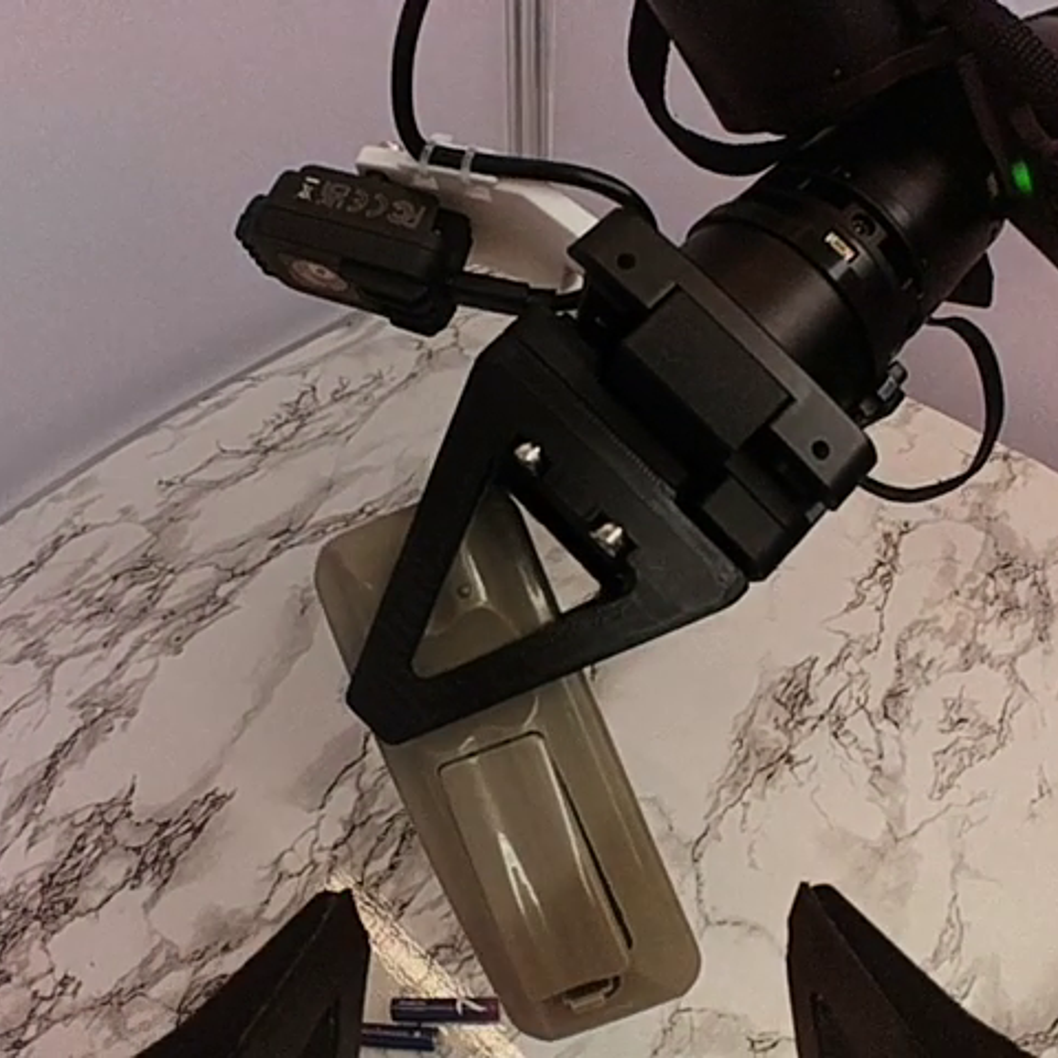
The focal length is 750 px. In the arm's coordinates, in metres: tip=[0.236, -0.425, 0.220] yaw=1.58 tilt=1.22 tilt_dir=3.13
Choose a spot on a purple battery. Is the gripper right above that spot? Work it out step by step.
Purple battery: pixel (433, 1012)
Going straight down, the gripper lands at: (560, 1021)
Gap right in the image ≈ -0.047 m
Gap up in the image ≈ 0.023 m
Image right, in the arm's axes = (cos(yaw), sin(yaw)) = (cos(1.58), sin(1.58)) = (-0.009, 1.000)
Image up, in the arm's axes = (-sin(yaw), cos(yaw)) = (-1.000, -0.009)
Move = gap right · image right + gap up · image up = -0.047 · (-0.009, 1.000) + 0.023 · (-1.000, -0.009) = (-0.023, -0.047) m
Goal = tip + move = (0.236, -0.425) + (-0.023, -0.047) = (0.213, -0.472) m
Length of the move = √((-0.023)² + (-0.047)²) = 0.052 m
Lined up (within 0.02 m)? 0.052 ≥ 0.02, so no
